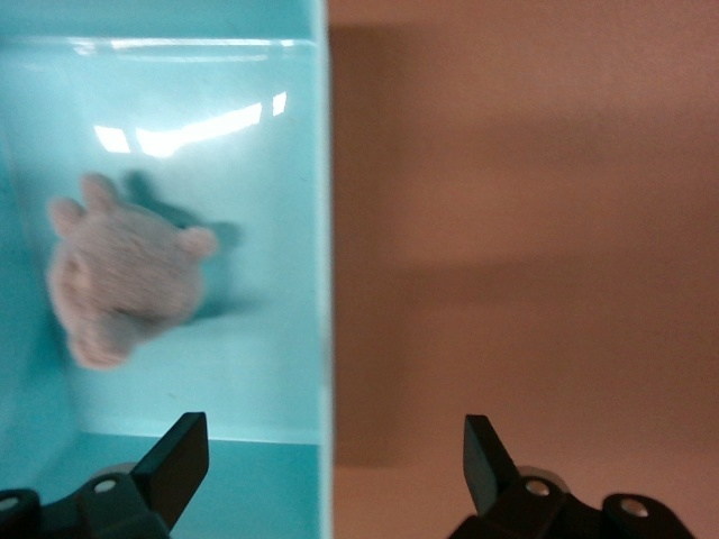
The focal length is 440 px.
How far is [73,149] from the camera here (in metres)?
0.288

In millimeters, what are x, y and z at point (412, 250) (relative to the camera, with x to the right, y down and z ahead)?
(35, -16, 305)

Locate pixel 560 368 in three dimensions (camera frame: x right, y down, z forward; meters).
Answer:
(0.151, 0.072, 0.331)

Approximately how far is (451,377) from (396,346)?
0.167ft

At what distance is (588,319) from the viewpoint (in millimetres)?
317

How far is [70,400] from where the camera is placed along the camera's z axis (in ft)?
1.164

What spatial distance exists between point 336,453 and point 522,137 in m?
0.283

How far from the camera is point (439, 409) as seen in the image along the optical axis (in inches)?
13.69

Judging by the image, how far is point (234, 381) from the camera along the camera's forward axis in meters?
0.346

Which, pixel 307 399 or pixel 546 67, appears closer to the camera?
pixel 546 67

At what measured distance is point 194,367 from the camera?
343mm

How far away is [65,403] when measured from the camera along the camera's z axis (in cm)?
35.2

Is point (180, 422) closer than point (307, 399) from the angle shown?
Yes

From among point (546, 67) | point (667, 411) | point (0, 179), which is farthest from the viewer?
point (667, 411)

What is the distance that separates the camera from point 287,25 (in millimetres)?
239

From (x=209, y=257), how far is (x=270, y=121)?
0.105 m

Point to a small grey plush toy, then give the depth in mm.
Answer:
[118, 282], 254 mm

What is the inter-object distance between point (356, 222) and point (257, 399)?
16.6 centimetres
